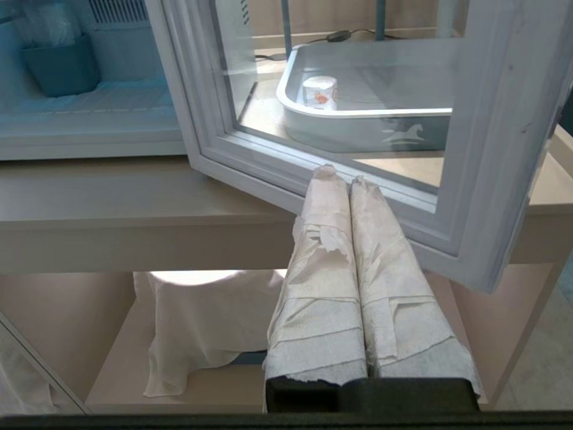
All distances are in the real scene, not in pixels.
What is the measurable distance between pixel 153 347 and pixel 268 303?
30.9 cm

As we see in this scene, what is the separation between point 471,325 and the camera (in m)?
0.80

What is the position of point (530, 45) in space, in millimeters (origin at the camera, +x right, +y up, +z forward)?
(130, 90, 196)

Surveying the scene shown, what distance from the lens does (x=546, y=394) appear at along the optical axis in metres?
1.08

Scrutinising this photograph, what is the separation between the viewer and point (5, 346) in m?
0.82

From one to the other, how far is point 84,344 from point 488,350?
814 millimetres

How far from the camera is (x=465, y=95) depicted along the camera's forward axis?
0.24 m

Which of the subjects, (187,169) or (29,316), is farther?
(29,316)

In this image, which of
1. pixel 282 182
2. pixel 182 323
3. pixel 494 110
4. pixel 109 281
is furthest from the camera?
pixel 109 281

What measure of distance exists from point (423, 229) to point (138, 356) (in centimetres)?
79.2

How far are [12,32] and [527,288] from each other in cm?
86.7

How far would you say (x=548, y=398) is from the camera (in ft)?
3.52

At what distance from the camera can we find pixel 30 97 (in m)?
0.64

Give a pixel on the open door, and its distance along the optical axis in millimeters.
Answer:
[274,169], 411 millimeters

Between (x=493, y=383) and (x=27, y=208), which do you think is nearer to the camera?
(x=27, y=208)

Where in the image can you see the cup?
(320,91)

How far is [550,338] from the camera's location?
3.939 feet

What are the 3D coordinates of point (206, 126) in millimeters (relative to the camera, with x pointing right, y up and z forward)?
(-93, 104, 463)

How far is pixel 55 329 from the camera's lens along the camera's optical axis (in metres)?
0.75
